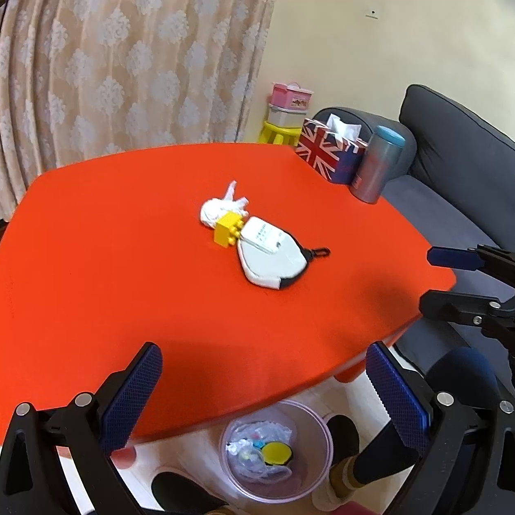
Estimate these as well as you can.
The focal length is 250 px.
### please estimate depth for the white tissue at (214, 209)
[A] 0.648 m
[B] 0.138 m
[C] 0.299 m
C

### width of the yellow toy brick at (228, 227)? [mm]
30 mm

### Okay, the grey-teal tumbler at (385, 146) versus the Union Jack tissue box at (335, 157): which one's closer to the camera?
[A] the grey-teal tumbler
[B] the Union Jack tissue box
A

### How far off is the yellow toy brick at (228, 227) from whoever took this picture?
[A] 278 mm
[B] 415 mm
A

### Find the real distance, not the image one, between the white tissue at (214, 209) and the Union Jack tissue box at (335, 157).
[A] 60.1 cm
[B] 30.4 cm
B

